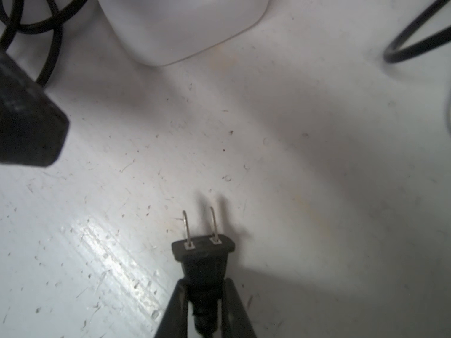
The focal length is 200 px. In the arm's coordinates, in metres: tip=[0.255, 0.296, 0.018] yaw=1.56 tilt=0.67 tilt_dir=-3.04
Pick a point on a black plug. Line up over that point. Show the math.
Black plug: at (201, 253)
Spot straight below the gripper: (206, 289)
Offset right in the picture ~ 0.000 m
Offset up in the picture ~ 0.017 m
Picture right, in the arm's axes = (cos(yaw), sin(yaw)) = (cos(1.56), sin(1.56)) = (0.011, 1.000)
Picture up, in the arm's axes = (-sin(yaw), cos(yaw)) = (-1.000, 0.011)
Move = offset right * picture right + offset up * picture up = 0.000 * (0.011, 1.000) + 0.017 * (-1.000, 0.011) = (-0.017, 0.000) m
Goal = tip + move = (0.255, 0.296) + (-0.017, 0.000) = (0.238, 0.296) m
Length of the move = sqrt((-0.017)**2 + 0.000**2) = 0.017 m
Lined up to begin with (within 0.02 m)? 0.017 < 0.02, so yes
